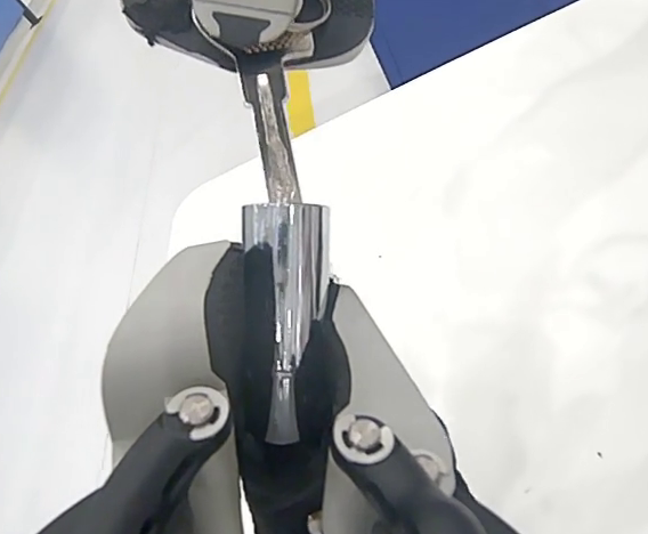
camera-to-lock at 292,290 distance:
113mm
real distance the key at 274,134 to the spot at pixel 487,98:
479mm
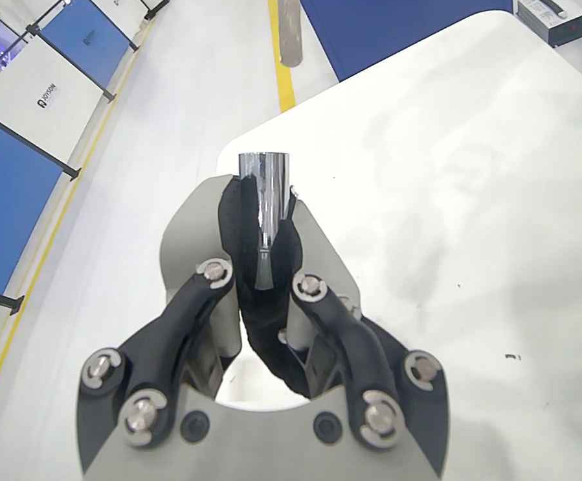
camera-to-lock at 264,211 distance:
109mm
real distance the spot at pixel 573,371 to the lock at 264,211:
322mm
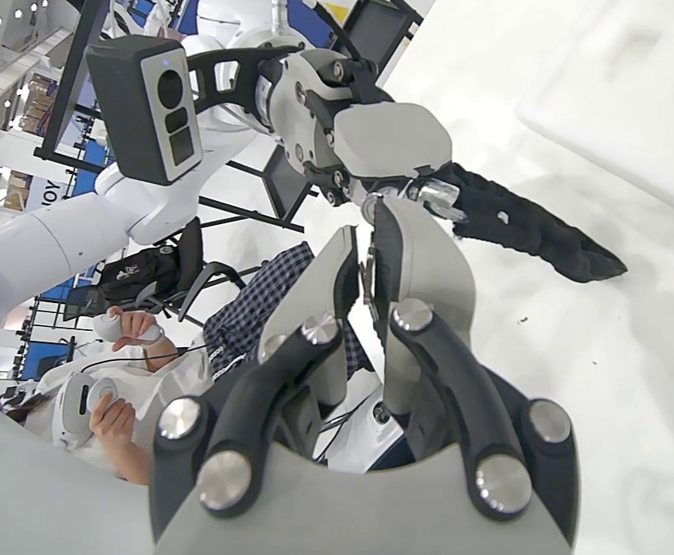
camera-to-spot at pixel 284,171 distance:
1401mm
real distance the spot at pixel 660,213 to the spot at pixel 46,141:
1212mm
